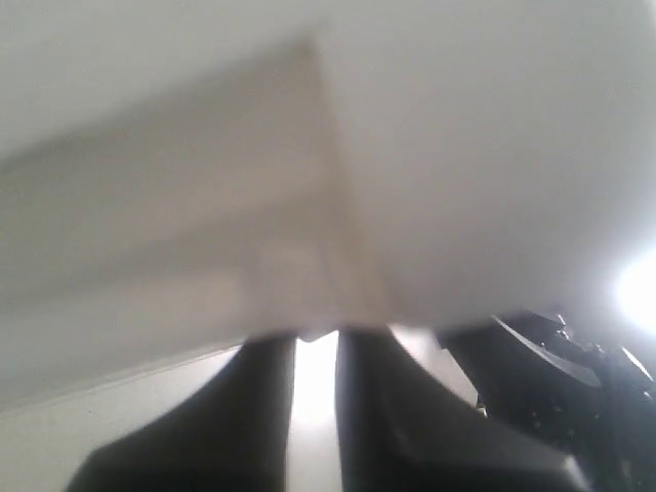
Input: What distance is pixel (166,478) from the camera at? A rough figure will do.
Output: Roughly 0.05 m.
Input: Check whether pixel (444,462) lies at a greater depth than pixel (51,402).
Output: no
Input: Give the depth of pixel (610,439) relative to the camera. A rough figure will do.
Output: I'd estimate 0.24 m.
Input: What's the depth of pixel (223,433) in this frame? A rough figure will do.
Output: 0.06 m.
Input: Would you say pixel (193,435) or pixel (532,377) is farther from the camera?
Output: Pixel (532,377) is the more distant one.
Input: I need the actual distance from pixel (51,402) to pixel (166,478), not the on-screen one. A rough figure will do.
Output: Straight line: 0.24 m.
